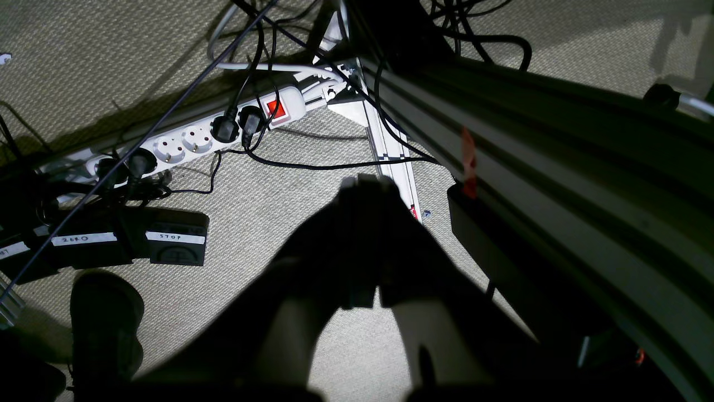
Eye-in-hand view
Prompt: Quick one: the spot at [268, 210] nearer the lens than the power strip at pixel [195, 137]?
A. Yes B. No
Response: B. No

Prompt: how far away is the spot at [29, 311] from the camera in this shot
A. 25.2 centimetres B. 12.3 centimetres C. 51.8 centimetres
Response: C. 51.8 centimetres

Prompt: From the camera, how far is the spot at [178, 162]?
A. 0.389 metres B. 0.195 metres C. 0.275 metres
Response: A. 0.389 metres

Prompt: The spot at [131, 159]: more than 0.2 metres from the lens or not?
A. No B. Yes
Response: B. Yes

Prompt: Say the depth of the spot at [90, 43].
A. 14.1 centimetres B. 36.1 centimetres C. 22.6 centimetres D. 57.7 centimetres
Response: B. 36.1 centimetres

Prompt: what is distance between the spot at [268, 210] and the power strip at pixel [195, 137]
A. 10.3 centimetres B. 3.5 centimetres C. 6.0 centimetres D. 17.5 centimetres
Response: D. 17.5 centimetres

